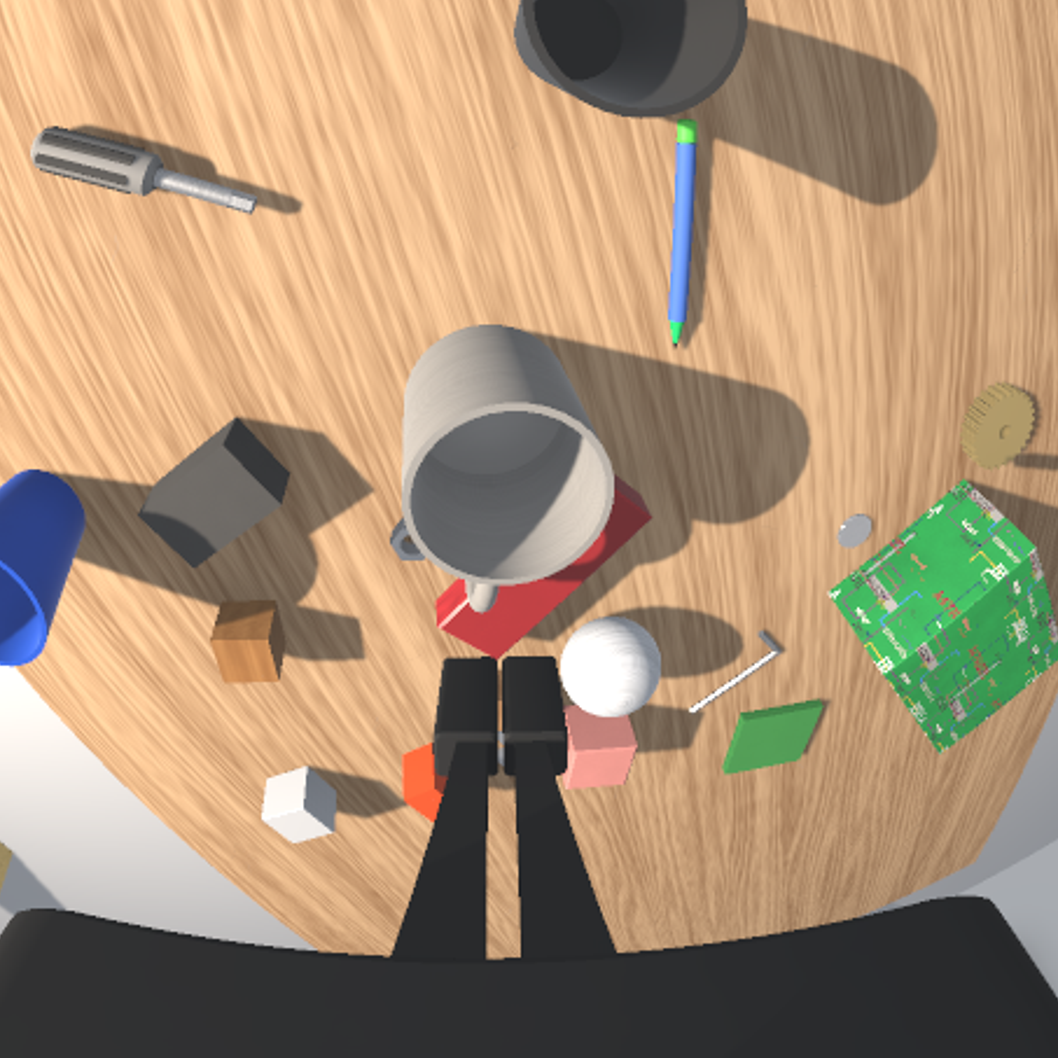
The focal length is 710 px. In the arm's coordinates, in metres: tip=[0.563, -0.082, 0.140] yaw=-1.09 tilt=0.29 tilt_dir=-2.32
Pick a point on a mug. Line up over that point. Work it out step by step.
Mug: at (500, 465)
Spot straight below the gripper: (445, 306)
Offset right in the picture ~ 0.022 m
Offset up in the picture ~ -0.078 m
Picture right, in the arm's axes = (cos(yaw), sin(yaw)) = (cos(-1.09), sin(-1.09)) = (0.462, -0.887)
Picture up, in the arm's axes = (-sin(yaw), cos(yaw)) = (0.887, 0.462)
Move = offset right * picture right + offset up * picture up = 0.022 * (0.462, -0.887) + (-0.078) * (0.887, 0.462) = (-0.059, -0.056) m
New position = tip + move = (0.563, -0.082) + (-0.059, -0.056) = (0.504, -0.138) m
Length of the move = sqrt((-0.059)**2 + (-0.056)**2) = 0.081 m
Lined up to begin with (within 0.02 m)? 0.081 >= 0.02, so no
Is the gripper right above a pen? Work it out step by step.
Pen: at (683, 225)
Spot straight below the gripper: (445, 306)
Offset right in the picture ~ 0.102 m
Offset up in the picture ~ 0.037 m
Picture right, in the arm's axes = (cos(yaw), sin(yaw)) = (cos(-1.09), sin(-1.09)) = (0.462, -0.887)
Picture up, in the arm's axes = (-sin(yaw), cos(yaw)) = (0.887, 0.462)
Move = offset right * picture right + offset up * picture up = 0.102 * (0.462, -0.887) + 0.037 * (0.887, 0.462) = (0.080, -0.073) m
New position = tip + move = (0.563, -0.082) + (0.080, -0.073) = (0.643, -0.155) m
Length of the move = sqrt(0.080**2 + (-0.073)**2) = 0.108 m
Lined up (within 0.02 m)? 0.108 >= 0.02, so no
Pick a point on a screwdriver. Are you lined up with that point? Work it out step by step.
Screwdriver: at (122, 169)
Spot straight below the gripper: (445, 306)
Offset right in the picture ~ -0.127 m
Offset up in the picture ~ 0.076 m
Picture right, in the arm's axes = (cos(yaw), sin(yaw)) = (cos(-1.09), sin(-1.09)) = (0.462, -0.887)
Picture up, in the arm's axes = (-sin(yaw), cos(yaw)) = (0.887, 0.462)
Move = offset right * picture right + offset up * picture up = -0.127 * (0.462, -0.887) + 0.076 * (0.887, 0.462) = (0.009, 0.148) m
New position = tip + move = (0.563, -0.082) + (0.009, 0.148) = (0.572, 0.066) m
Length of the move = sqrt(0.009**2 + 0.148**2) = 0.148 m
Lined up (within 0.02 m)? 0.148 >= 0.02, so no
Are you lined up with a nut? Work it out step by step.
Nut: at (402, 545)
Spot straight below the gripper: (445, 306)
Offset right in the picture ~ -0.028 m
Offset up in the picture ~ -0.120 m
Picture right, in the arm's axes = (cos(yaw), sin(yaw)) = (cos(-1.09), sin(-1.09)) = (0.462, -0.887)
Picture up, in the arm's axes = (-sin(yaw), cos(yaw)) = (0.887, 0.462)
Move = offset right * picture right + offset up * picture up = -0.028 * (0.462, -0.887) + (-0.120) * (0.887, 0.462) = (-0.119, -0.031) m
New position = tip + move = (0.563, -0.082) + (-0.119, -0.031) = (0.444, -0.113) m
Length of the move = sqrt((-0.119)**2 + (-0.031)**2) = 0.123 m
Lined up (within 0.02 m)? 0.123 >= 0.02, so no
